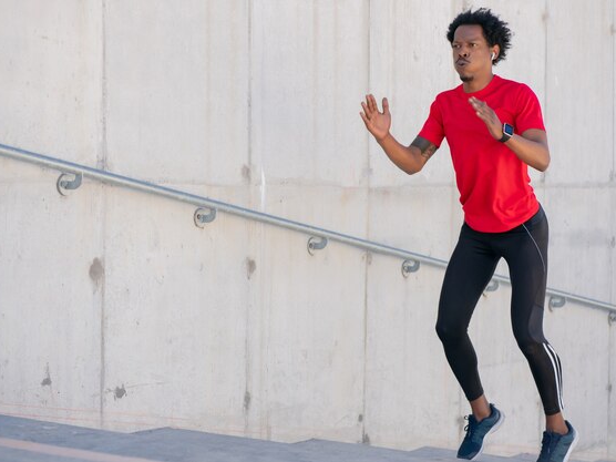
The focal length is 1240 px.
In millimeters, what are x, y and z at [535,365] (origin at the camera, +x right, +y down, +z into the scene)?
(828, 487, 4518)

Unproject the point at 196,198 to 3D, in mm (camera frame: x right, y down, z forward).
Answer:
(-494, -143, 5523)

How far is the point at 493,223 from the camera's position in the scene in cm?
454

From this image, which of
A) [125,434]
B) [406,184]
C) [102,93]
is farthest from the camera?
[406,184]

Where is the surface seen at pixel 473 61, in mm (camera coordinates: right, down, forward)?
(608, -623, 4567)

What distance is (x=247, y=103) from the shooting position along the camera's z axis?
6.04 meters

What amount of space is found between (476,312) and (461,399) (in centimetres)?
55

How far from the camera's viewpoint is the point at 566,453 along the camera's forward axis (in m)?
4.51

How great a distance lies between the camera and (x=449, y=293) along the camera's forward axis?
15.2 feet

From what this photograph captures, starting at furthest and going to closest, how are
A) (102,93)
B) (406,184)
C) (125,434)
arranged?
1. (406,184)
2. (102,93)
3. (125,434)

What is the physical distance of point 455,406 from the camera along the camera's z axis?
7.57 metres

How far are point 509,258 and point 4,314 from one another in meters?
1.96

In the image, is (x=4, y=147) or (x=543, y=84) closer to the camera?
(x=4, y=147)

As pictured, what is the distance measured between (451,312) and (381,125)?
29.2 inches

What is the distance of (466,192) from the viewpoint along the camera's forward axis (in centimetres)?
458

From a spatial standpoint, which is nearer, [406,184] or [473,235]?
[473,235]

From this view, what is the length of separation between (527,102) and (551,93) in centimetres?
407

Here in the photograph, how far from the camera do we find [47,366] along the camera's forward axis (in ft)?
16.6

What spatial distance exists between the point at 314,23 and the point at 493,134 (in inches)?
94.9

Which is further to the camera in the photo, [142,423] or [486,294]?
[486,294]

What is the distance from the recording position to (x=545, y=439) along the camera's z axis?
4534 millimetres

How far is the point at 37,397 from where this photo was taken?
5030mm

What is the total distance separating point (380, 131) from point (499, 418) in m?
1.20
